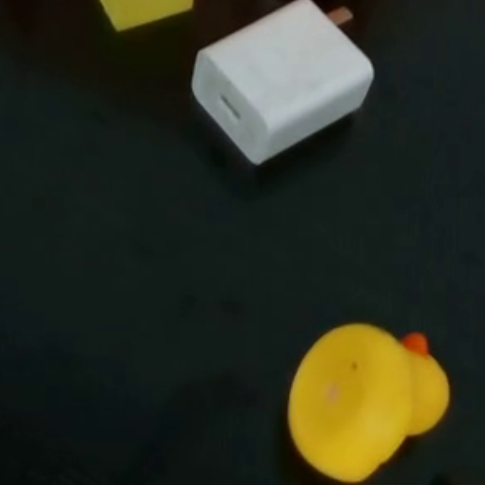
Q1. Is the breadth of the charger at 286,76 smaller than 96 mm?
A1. yes

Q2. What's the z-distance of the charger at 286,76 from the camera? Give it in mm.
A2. Its depth is about 397 mm.

